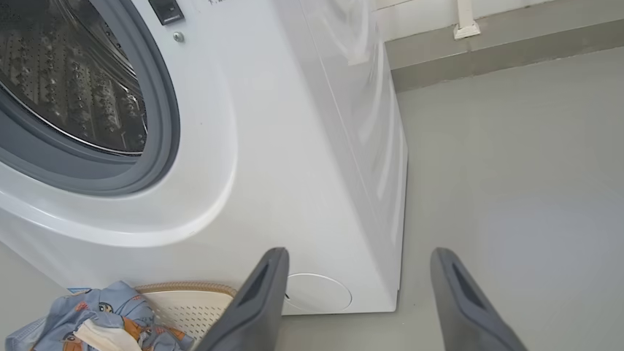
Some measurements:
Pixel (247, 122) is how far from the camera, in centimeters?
Approx. 34.7 cm
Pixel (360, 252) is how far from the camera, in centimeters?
Approx. 43.6 cm
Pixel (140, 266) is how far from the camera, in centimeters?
Approx. 55.6 cm
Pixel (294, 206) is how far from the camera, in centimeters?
Approx. 40.5 cm
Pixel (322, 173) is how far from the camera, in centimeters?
Approx. 36.5 cm
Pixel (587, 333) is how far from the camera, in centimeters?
Approx. 40.3 cm
